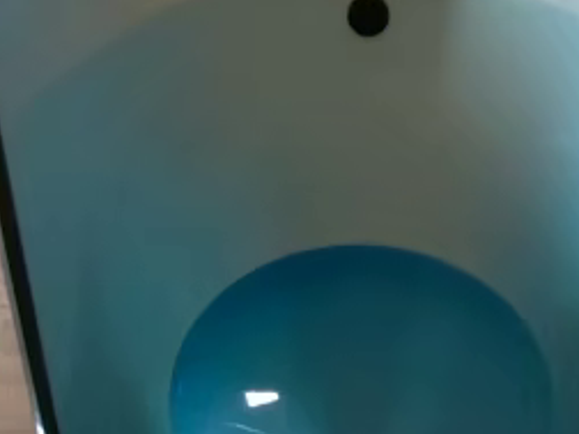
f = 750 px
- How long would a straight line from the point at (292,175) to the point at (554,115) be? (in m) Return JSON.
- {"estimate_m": 0.02}
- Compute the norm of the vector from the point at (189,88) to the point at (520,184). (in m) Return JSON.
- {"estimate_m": 0.03}
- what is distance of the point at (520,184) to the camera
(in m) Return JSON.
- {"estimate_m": 0.06}
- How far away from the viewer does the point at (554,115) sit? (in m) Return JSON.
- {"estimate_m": 0.06}
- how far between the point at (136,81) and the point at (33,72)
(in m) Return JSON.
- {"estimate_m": 0.01}
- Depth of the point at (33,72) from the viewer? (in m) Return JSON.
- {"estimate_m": 0.07}
